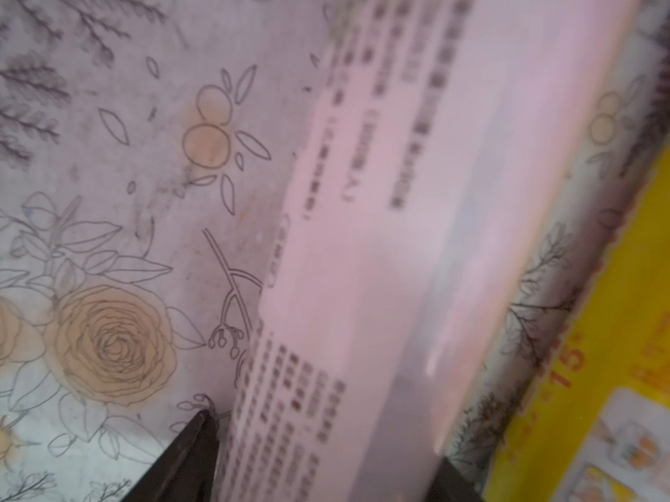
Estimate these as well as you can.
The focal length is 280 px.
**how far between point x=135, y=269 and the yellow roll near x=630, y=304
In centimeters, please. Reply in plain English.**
As the crow flies, point x=135, y=269 to the yellow roll near x=630, y=304 is 13.4 centimeters.

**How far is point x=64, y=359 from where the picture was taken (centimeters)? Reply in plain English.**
Seen from the camera, point x=64, y=359 lies at a depth of 7.8 centimeters.

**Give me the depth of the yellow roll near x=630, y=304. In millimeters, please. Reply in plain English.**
The camera sees the yellow roll near x=630, y=304 at a depth of 80 millimeters.

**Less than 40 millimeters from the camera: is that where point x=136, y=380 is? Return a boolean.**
False

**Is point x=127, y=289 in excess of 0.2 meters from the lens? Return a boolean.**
False

